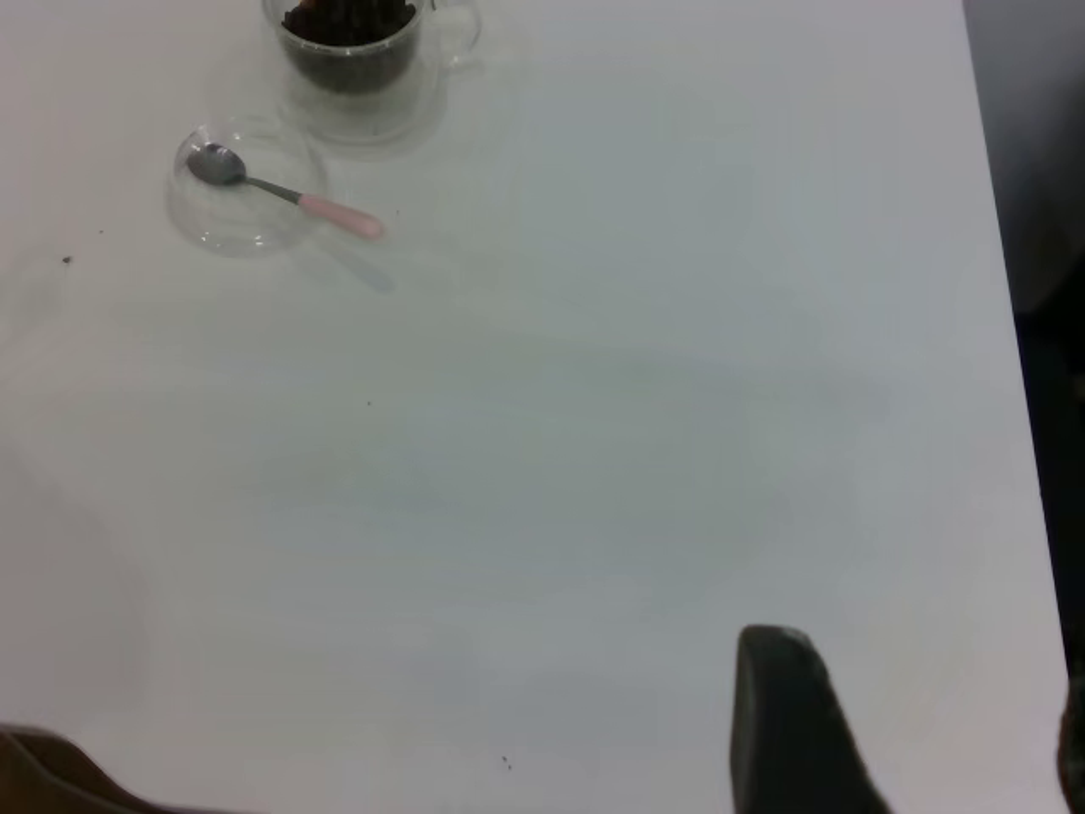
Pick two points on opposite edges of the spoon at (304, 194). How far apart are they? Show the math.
Physical span ≈ 11.2 cm
Endpoints: (189, 156), (379, 220)
Span in pixels = √((379 - 189)² + (220 - 156)²) = 200 px
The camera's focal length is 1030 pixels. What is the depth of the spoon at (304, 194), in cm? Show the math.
Distance = focal length × physical span / span in pixels = 1030 × 11.2 / 200 = 57.7 cm
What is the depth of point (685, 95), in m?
0.630
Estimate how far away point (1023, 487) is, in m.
0.517
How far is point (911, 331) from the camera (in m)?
0.558
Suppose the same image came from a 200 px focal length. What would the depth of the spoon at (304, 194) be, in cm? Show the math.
Distance = focal length × physical span / span in pixels = 200 × 11.2 / 200 = 11.2 cm
